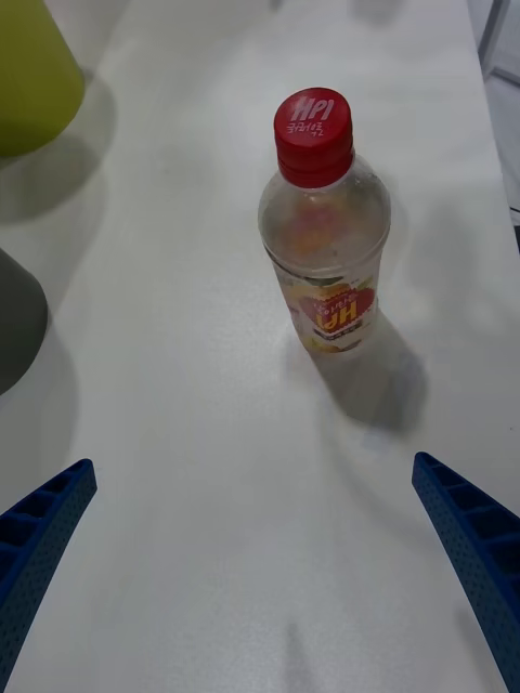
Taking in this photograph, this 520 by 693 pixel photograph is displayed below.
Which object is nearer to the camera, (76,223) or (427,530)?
(427,530)

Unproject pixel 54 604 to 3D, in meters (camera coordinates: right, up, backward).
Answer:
(-0.163, -0.205, -0.338)

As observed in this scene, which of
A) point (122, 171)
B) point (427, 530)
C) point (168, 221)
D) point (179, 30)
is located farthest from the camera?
point (179, 30)

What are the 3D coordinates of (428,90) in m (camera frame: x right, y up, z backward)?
(0.163, 0.248, -0.405)

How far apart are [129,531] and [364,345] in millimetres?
243

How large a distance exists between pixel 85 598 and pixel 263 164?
0.415m

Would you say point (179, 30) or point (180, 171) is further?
point (179, 30)

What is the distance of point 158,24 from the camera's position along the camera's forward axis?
0.510 meters

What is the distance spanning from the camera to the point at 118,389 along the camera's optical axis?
38.0 centimetres

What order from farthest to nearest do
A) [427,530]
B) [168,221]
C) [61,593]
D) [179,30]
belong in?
[179,30]
[168,221]
[61,593]
[427,530]

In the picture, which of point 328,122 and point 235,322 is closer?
point 328,122

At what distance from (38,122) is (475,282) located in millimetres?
480

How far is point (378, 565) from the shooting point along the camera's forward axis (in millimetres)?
301

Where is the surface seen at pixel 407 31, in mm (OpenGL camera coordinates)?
(152, 323, -430)

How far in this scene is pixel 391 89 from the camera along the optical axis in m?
0.414

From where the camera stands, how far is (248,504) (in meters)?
0.331

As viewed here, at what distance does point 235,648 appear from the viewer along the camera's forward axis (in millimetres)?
304

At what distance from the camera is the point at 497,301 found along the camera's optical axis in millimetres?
336

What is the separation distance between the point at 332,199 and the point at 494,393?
219 millimetres

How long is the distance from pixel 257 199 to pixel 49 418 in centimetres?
28.2

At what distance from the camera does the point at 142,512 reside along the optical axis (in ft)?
1.130

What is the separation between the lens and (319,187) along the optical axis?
7.04 inches

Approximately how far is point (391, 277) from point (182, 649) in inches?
13.06
